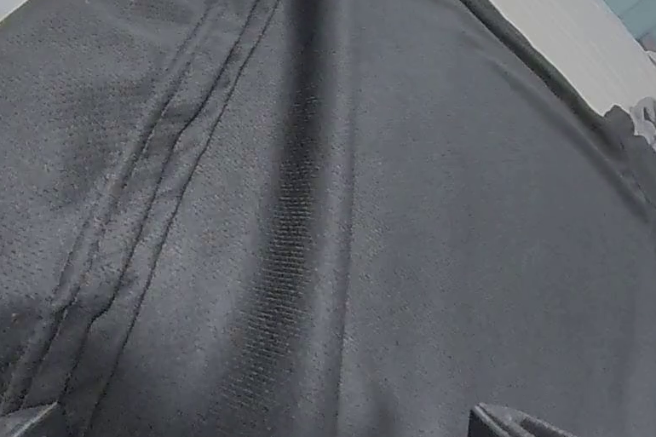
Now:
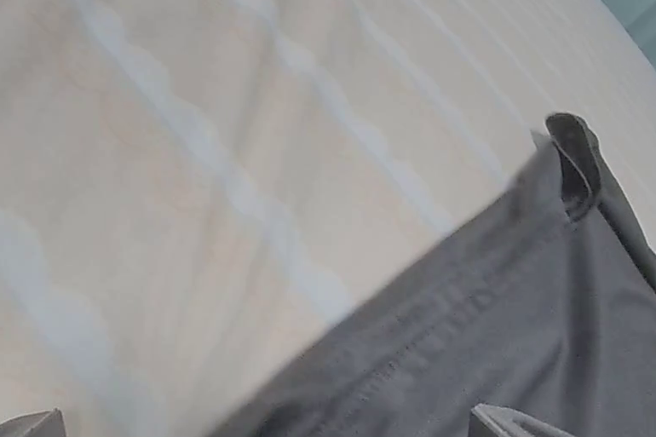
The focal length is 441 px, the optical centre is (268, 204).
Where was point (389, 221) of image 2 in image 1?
out of view
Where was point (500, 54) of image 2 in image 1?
out of view
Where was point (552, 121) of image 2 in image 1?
out of view
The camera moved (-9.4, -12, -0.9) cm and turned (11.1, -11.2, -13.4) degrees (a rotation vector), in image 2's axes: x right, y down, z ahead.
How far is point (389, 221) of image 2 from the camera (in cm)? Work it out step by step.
In image 1: out of view, so can't triangulate
Depth ~ 18.3 cm
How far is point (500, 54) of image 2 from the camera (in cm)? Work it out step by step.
In image 1: out of view, so can't triangulate
Depth ~ 32.7 cm
